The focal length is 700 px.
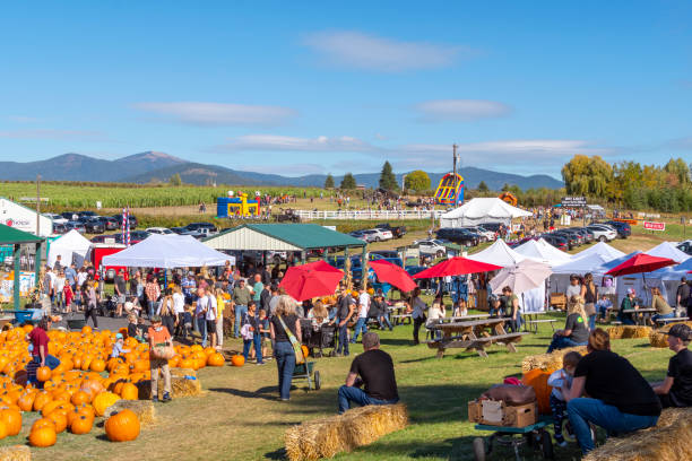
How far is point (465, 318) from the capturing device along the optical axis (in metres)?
17.3

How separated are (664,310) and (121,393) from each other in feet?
46.6

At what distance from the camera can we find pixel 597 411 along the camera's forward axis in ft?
20.8

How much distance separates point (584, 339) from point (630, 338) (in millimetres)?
5078

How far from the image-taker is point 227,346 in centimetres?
1853

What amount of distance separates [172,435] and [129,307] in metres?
9.19

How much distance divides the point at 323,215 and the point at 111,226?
70.8ft

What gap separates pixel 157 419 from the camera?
10891mm

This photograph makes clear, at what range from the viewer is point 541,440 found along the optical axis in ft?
23.0

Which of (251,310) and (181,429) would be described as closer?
(181,429)

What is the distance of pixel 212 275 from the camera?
29922mm

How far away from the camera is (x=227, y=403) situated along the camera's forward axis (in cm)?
1203

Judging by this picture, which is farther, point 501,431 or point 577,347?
point 577,347

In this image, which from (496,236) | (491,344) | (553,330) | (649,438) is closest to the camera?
(649,438)

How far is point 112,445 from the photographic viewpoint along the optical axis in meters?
9.73

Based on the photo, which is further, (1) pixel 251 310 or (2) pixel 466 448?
(1) pixel 251 310

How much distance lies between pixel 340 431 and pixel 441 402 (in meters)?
3.07

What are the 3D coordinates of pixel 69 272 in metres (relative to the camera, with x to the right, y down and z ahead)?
(-10.49, 1.61, 26.47)

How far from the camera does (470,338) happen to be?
1488 cm

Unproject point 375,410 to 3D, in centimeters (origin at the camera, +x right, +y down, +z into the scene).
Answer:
(35, 213, 822)

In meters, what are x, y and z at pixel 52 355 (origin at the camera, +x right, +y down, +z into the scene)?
(-6.34, 2.70, 15.07)

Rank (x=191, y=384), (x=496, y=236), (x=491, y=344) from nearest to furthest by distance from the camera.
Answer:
(x=191, y=384) < (x=491, y=344) < (x=496, y=236)

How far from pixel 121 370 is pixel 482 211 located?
33344 mm
